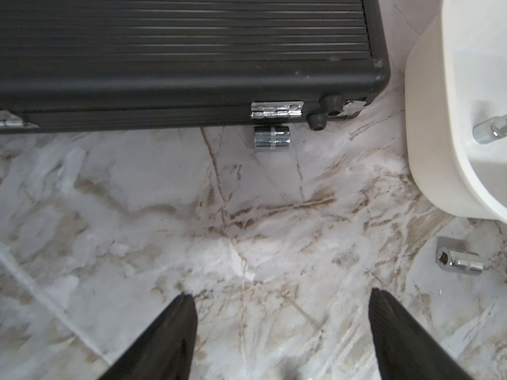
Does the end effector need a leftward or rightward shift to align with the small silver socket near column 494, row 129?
right
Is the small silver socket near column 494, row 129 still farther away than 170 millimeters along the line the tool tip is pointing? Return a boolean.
False
